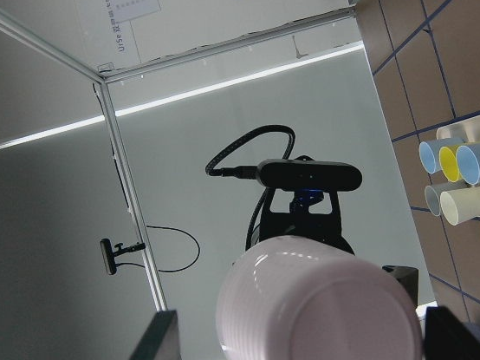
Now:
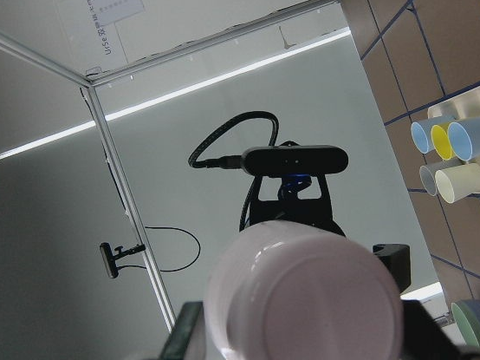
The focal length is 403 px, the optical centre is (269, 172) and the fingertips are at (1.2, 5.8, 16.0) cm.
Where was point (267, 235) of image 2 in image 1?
[287, 254]
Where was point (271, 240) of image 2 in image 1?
[294, 261]
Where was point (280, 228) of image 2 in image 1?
[298, 247]
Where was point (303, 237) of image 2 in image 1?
[327, 260]
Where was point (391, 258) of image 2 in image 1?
[402, 280]
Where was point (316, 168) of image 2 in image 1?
[330, 185]
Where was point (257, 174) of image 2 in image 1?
[271, 187]
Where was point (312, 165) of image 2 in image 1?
[326, 181]
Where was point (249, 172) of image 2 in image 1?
[264, 183]
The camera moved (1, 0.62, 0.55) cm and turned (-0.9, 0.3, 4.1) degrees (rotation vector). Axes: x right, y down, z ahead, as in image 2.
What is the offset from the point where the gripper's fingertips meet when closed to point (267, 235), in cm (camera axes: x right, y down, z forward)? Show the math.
Match in image 1: (287, 254)
Lens distortion: small
With the camera's turn undone = (287, 254) rotated by (0.9, -0.3, -4.1) degrees = (290, 246)
Disparity in x = 290 - 267 = 23 px
Pixels from centre = 290 - 269 = 21 px
Depth = (focal length × move right - pixels from centre × move ahead) / disparity = (403 × 1 - 21 × 0.55) / 23 = (403 - 11.55) / 23 = 391.45 / 23 = 17.0 cm
Right of the camera = (x - centre x) × depth / focal length = (267 - 269) × 17.0 / 403 = -0.1 cm
Down from the camera = (y - centre y) × depth / focal length = (235 - 172) × 17.0 / 403 = 2.7 cm
From the fingertips = (right, down, depth) - fingertips = (-0.1, 2.7, 17.0) - (1.2, 5.8, 16.0) = (-1.3, -3.1, 1.0) cm
Between the fingers? no
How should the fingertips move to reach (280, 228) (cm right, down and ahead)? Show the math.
Match in image 1: (298, 247)
Lens distortion: small
With the camera's turn undone = (298, 247) rotated by (0.9, -0.3, -4.1) degrees = (301, 238)
Disparity in x = 301 - 280 = 21 px
Pixels from centre = 301 - 269 = 32 px
Depth = (focal length × move right - pixels from centre × move ahead) / disparity = (403 × 1 - 32 × 0.55) / 21 = (403 - 17.6) / 21 = 385.4 / 21 = 18.4 cm
Right of the camera = (x - centre x) × depth / focal length = (280 - 269) × 18.4 / 403 = 0.5 cm
Down from the camera = (y - centre y) × depth / focal length = (228 - 172) × 18.4 / 403 = 2.6 cm
From the fingertips = (right, down, depth) - fingertips = (0.5, 2.6, 18.4) - (1.2, 5.8, 16.0) = (-0.7, -3.2, 2.4) cm
Between the fingers? no
